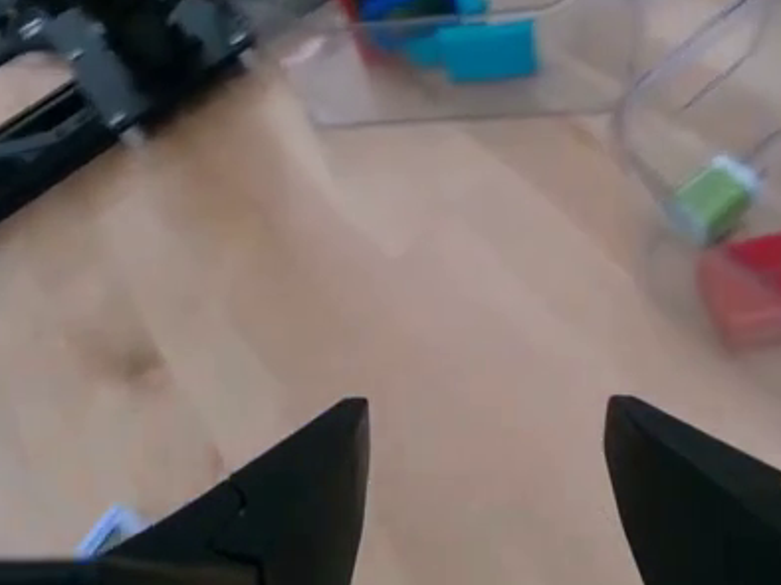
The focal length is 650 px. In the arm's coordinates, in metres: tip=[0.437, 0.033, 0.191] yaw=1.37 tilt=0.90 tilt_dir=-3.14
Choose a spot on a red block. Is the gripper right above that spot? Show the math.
Red block: at (776, 278)
Where the gripper would land: (573, 581)
Offset right in the image: about 0.107 m
Offset up in the image: about 0.125 m
Image right, in the arm's axes = (cos(yaw), sin(yaw)) = (cos(1.37), sin(1.37)) = (0.199, 0.980)
Image up, in the arm's axes = (-sin(yaw), cos(yaw)) = (-0.980, 0.199)
Move = offset right * image right + offset up * image up = 0.107 * (0.199, 0.980) + 0.125 * (-0.980, 0.199) = (-0.101, 0.130) m
Goal = tip + move = (0.437, 0.033) + (-0.101, 0.130) = (0.336, 0.163) m
Distance to move = sqrt((-0.101)^2 + 0.130^2) = 0.165 m
Lined up (within 0.02 m)? 0.165 >= 0.02, so no
